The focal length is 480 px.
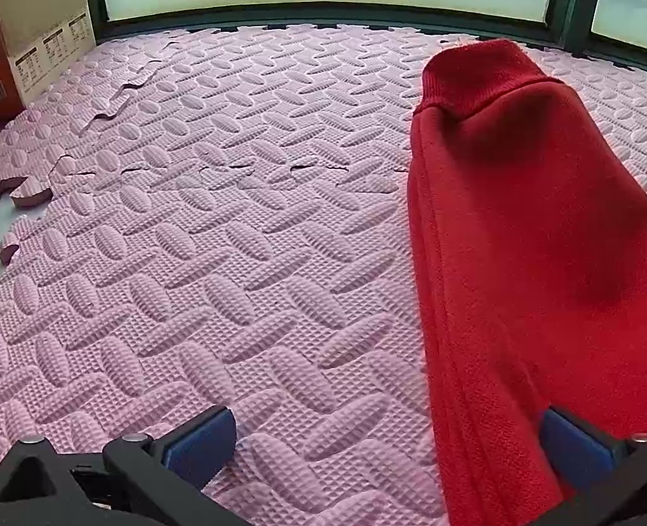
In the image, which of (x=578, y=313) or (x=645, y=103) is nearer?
(x=578, y=313)

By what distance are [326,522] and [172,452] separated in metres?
0.058

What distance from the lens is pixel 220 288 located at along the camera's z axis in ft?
0.672

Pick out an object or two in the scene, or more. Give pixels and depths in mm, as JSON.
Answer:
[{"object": "pink foam mat", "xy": [208, 256], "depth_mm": 221}]

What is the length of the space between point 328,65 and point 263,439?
1.050 feet

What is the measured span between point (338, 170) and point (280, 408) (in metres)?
0.150

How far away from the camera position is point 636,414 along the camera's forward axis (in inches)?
5.13

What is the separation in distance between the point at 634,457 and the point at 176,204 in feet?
0.787

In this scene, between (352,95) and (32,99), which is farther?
(32,99)

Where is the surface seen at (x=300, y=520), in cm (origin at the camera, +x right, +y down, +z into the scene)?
(-0.9, 8.1, 13.4)

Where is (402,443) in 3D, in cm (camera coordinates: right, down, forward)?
(2.6, 6.1, 15.1)

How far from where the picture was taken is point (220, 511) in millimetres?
68

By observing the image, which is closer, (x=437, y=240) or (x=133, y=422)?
(x=133, y=422)

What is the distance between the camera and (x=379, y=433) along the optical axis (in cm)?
15.4

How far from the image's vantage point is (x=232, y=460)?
0.492 ft

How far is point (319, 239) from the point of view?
22.5 centimetres

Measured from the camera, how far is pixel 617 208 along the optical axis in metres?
0.177

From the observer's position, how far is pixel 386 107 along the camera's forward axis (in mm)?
321
